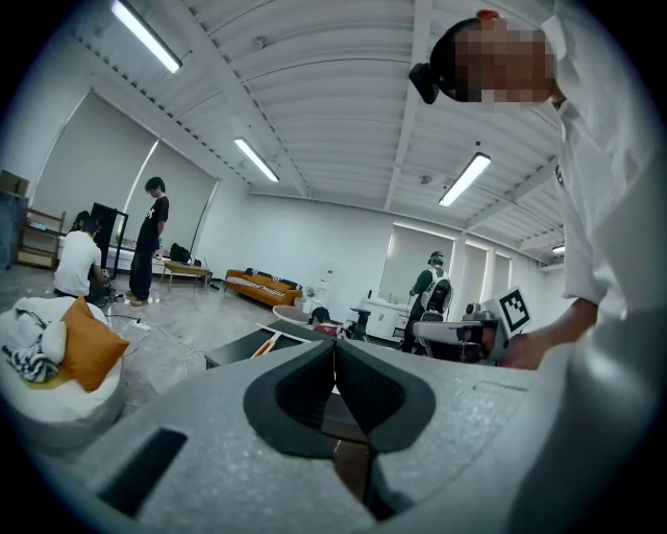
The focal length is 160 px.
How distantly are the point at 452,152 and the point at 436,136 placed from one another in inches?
13.74

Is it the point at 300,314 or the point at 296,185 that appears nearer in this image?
the point at 300,314

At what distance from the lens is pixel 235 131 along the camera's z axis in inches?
78.10

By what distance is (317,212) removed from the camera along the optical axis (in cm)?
376.4

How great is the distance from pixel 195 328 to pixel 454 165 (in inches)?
157.98

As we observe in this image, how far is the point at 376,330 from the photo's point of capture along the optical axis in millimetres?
2709

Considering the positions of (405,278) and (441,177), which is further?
(405,278)

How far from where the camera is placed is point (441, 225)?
324.4 centimetres

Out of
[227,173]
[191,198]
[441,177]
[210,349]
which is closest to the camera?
[210,349]

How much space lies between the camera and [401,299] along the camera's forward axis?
10.362 feet

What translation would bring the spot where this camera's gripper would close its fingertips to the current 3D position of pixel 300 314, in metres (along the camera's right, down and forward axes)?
(-0.479, 0.715, 2.133)

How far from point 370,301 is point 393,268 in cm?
98.8

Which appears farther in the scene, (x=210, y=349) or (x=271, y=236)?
(x=271, y=236)

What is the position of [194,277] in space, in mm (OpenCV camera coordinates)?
(-3478, 389, 3218)

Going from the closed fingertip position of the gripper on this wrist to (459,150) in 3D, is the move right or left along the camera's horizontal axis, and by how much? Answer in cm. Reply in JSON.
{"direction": "right", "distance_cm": 158.7}

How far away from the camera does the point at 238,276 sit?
3.499 metres

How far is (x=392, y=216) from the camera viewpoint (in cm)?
344.6

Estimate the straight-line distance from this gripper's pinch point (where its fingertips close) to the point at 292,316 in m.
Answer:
2.316

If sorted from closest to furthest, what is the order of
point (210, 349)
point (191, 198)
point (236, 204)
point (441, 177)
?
point (210, 349), point (441, 177), point (191, 198), point (236, 204)

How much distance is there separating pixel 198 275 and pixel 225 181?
248.9cm

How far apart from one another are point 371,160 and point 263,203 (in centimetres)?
321.5

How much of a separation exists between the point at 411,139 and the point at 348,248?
2377 mm

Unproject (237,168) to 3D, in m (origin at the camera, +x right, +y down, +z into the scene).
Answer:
(-2.375, -2.348, 3.234)

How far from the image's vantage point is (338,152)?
86.73 inches

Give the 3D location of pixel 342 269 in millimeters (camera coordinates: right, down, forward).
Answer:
(215, 154, 3438)

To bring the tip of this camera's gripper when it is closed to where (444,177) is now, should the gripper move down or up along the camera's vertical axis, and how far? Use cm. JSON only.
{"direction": "up", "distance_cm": 120.9}

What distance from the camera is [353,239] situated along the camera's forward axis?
3503mm
